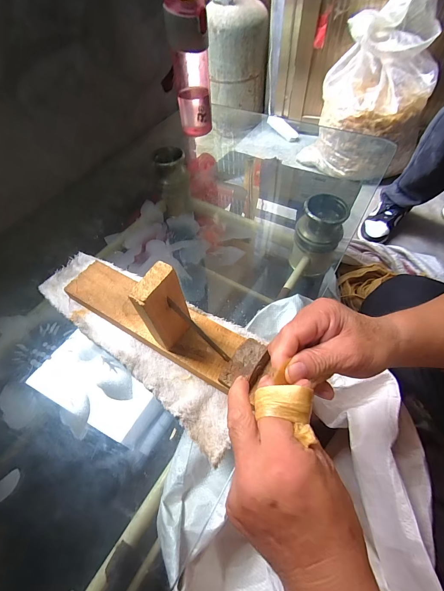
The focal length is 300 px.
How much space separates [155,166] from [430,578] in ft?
2.253

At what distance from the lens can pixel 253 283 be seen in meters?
0.982

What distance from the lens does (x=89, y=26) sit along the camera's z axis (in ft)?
1.521

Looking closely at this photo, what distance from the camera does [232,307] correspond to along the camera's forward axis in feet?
2.575

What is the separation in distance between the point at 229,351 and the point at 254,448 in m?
0.129

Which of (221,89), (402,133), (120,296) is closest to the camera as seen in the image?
(120,296)

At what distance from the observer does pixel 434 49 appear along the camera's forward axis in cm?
116.0

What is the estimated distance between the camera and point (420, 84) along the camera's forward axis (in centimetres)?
111.0

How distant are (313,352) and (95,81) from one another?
0.581 metres

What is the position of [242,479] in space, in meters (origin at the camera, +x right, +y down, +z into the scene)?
(0.012, 0.112, 0.185)

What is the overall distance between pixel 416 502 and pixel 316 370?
10.93 inches

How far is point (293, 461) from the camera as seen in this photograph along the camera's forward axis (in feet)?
0.585

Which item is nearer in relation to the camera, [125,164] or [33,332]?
[33,332]

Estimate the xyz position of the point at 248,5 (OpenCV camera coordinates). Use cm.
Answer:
(11.5, -128.7, 128.5)

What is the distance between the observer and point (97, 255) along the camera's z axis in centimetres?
43.8

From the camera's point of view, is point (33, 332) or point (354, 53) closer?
point (33, 332)

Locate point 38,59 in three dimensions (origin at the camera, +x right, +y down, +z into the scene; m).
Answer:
(-0.270, -0.347, 0.418)

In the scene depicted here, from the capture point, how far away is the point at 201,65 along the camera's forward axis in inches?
21.06

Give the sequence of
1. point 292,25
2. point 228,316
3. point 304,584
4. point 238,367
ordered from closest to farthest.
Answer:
point 304,584, point 238,367, point 228,316, point 292,25

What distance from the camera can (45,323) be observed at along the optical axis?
378mm

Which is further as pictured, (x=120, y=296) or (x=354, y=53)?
(x=354, y=53)

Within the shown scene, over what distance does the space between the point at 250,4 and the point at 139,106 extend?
1.168 meters

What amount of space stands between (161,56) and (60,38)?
241 mm
